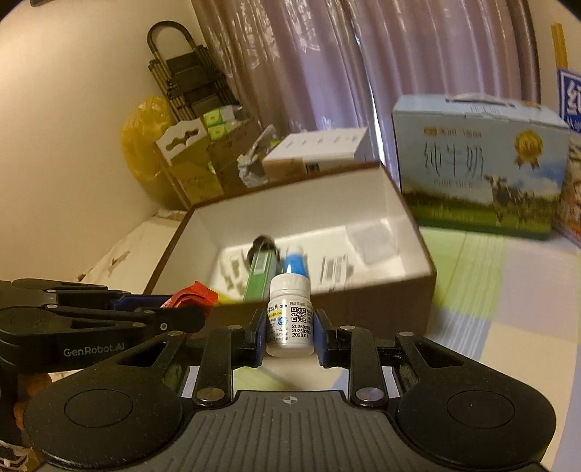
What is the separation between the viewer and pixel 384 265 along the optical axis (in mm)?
374

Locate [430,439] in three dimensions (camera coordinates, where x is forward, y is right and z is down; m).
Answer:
(0.039, 0.028, 0.038)

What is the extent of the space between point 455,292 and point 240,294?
31.2 cm

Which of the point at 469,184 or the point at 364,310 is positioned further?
the point at 469,184

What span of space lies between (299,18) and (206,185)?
1.005m

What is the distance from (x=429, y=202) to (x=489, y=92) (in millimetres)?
983

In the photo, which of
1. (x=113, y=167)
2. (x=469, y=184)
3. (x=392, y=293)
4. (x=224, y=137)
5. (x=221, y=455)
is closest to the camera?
(x=221, y=455)

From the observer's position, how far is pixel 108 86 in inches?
42.87

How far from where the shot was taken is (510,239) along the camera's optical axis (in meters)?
0.333

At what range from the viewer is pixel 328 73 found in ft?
3.901

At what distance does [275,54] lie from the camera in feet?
4.102

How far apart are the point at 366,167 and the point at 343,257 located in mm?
145

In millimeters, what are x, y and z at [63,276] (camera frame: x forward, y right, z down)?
(1171, -1323, 146)

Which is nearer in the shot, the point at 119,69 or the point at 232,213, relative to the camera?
the point at 232,213

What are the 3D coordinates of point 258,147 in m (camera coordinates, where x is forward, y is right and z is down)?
(1.097, -0.134, -0.443)

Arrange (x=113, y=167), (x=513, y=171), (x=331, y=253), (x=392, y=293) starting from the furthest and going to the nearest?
(x=113, y=167) → (x=331, y=253) → (x=513, y=171) → (x=392, y=293)

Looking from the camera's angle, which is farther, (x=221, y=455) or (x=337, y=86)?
(x=337, y=86)

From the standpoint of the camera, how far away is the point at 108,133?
1194 millimetres

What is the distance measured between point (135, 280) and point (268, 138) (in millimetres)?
874

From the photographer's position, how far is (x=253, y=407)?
54 mm

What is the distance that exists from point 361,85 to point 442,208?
109.0cm

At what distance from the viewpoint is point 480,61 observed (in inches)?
28.21

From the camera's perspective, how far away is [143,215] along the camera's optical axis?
1.523m
